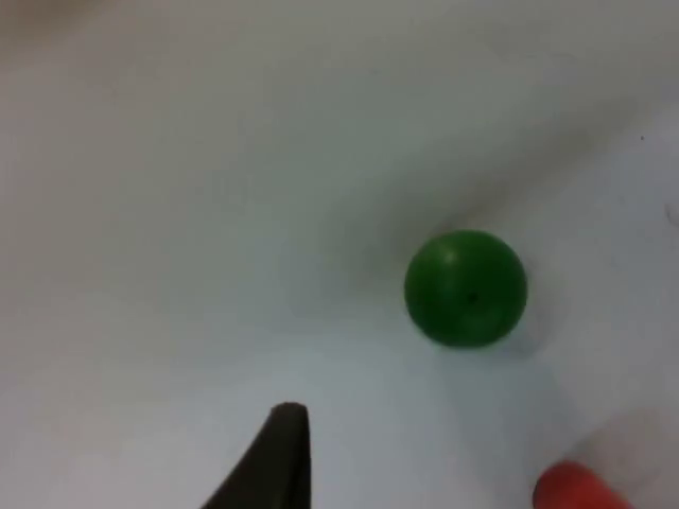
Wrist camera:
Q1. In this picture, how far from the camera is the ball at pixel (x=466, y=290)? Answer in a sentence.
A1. It's 21.7 centimeters away.

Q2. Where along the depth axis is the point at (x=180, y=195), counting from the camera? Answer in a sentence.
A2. That's 25.9 centimeters.

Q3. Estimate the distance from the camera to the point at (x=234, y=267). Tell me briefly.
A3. 25.8 centimeters, roughly.

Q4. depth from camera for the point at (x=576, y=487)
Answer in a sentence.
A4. It's roughly 23.5 centimeters from the lens.

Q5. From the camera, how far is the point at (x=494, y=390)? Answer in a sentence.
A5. The camera is 25.6 centimeters from the point at (x=494, y=390).

